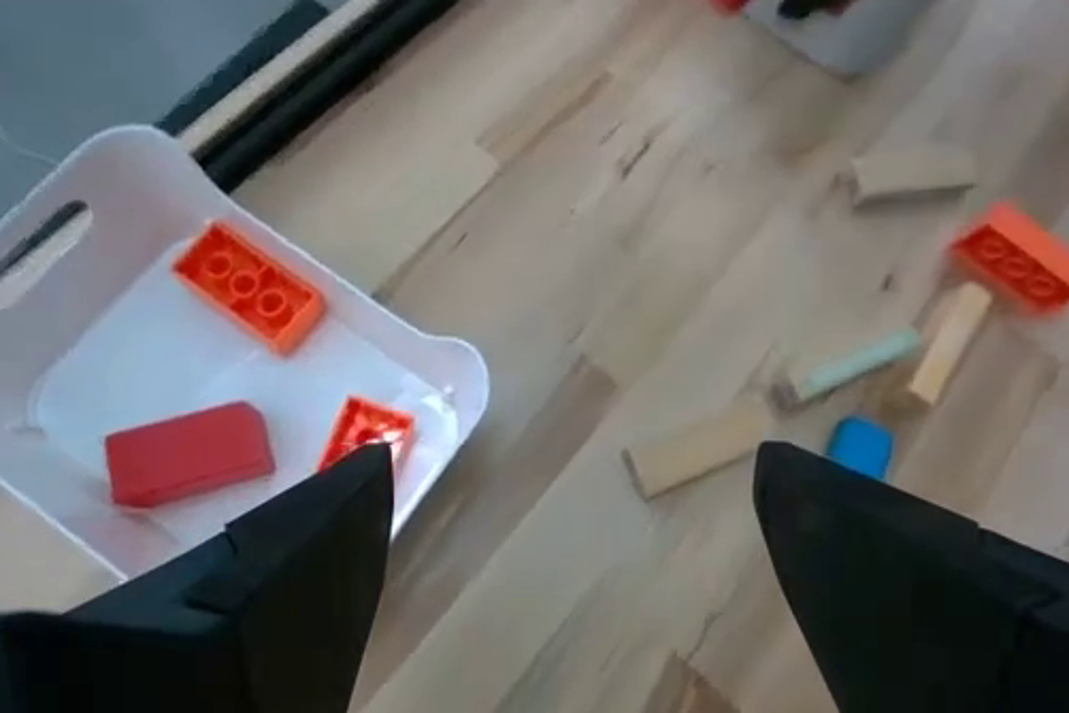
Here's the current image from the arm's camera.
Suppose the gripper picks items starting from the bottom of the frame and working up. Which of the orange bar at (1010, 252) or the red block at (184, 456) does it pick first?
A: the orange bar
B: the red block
B
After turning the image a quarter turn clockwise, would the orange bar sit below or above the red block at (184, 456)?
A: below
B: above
A
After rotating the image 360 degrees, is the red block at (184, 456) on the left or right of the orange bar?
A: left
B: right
A
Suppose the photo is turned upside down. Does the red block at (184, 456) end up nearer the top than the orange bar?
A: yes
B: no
A
